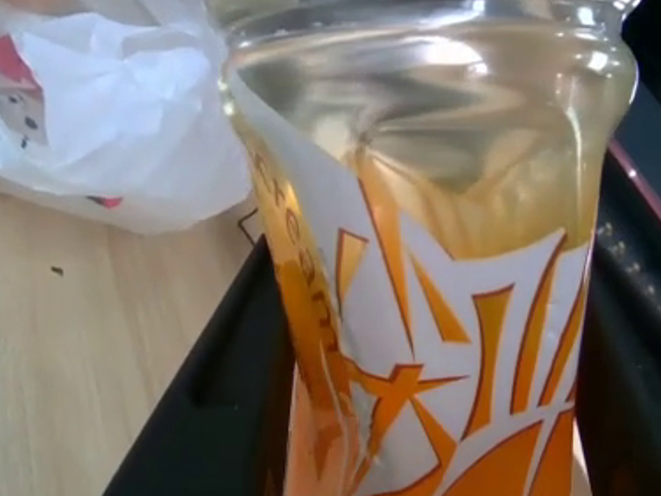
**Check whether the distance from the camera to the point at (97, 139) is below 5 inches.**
no

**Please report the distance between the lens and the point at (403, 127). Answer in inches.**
3.0 inches

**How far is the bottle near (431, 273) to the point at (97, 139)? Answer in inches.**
7.2 inches

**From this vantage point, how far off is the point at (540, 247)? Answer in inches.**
3.1 inches

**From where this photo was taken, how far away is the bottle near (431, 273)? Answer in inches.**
3.0 inches

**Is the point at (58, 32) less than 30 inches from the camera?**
yes

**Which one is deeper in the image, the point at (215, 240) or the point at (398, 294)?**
the point at (215, 240)

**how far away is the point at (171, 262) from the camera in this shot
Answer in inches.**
15.0 inches

